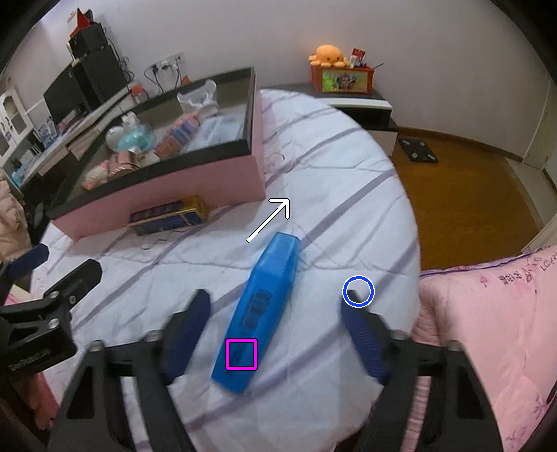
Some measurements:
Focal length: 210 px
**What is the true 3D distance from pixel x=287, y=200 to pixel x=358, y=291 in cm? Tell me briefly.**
About 8.8 centimetres, straight-line.

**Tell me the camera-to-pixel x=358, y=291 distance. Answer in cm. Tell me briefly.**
Around 12.4 centimetres.

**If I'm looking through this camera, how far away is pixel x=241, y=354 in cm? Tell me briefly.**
It's 10.5 centimetres away.

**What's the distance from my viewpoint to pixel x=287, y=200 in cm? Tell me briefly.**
The camera is 16.9 centimetres from pixel x=287, y=200.

